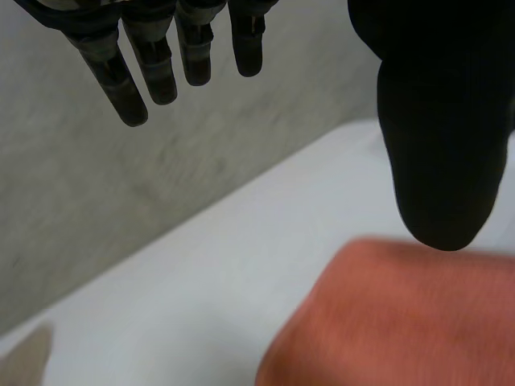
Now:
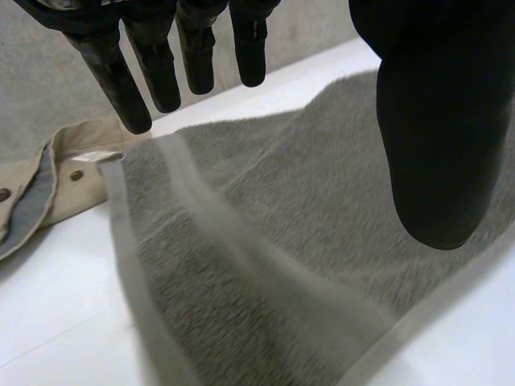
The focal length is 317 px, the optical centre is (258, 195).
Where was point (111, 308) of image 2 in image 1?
out of view
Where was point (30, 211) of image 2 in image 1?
out of view
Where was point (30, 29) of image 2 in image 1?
out of view
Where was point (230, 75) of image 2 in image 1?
[155, 225]
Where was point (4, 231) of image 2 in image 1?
out of view
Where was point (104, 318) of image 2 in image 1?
out of view
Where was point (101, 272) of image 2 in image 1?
out of view
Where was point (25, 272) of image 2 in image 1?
out of view
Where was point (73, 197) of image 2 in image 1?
out of view
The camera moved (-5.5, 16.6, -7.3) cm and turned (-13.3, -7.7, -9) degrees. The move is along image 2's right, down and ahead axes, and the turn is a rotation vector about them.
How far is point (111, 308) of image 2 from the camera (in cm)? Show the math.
Match in image 1: out of view, so can't triangulate
Estimated depth ≈ 25.5 cm
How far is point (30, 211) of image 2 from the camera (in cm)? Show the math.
Match in image 1: out of view, so can't triangulate
Estimated depth ≈ 34.4 cm
